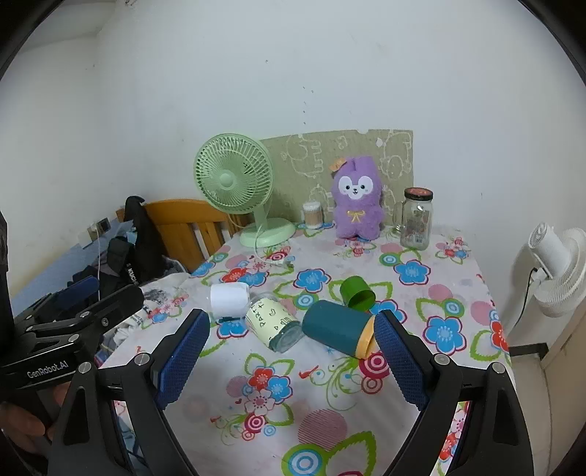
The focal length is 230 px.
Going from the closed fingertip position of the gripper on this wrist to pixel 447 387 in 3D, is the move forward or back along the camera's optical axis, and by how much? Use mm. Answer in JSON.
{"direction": "back", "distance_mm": 77}

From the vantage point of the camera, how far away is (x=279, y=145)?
25.06 inches

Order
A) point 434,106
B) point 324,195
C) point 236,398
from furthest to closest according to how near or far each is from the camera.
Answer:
point 324,195 → point 434,106 → point 236,398

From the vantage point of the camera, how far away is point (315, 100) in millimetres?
529

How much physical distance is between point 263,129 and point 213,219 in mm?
389

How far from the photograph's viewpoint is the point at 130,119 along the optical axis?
29.86 inches

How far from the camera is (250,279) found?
50.8cm

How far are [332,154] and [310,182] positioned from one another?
0.372 ft

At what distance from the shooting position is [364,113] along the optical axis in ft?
1.650

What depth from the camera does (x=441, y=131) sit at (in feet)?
1.455

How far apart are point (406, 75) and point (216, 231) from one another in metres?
0.854

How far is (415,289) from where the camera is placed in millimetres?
386

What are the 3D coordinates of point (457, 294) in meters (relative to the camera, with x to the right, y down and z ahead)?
(0.322, 0.084, 0.344)

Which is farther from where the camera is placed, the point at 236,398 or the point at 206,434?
the point at 236,398

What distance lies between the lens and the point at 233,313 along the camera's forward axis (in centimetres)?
37.7

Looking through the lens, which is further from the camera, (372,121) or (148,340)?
(372,121)

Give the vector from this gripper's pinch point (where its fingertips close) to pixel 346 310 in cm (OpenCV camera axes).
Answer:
(7.8, 4.9, 18.1)

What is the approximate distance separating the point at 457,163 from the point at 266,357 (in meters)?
0.661

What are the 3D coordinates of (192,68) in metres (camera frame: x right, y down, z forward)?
(-0.359, -0.662, 0.560)

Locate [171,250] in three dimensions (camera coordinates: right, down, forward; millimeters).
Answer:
(-618, 2, 1047)

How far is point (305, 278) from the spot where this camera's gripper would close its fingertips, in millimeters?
355

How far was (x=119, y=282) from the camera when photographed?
809 mm

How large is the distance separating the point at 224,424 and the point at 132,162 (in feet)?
3.980

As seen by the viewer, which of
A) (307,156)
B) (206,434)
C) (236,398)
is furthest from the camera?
(307,156)

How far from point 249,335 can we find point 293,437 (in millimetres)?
194

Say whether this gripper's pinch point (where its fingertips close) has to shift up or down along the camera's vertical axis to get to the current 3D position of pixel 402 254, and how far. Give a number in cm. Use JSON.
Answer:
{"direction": "up", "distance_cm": 2.8}

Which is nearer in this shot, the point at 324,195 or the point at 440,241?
the point at 440,241
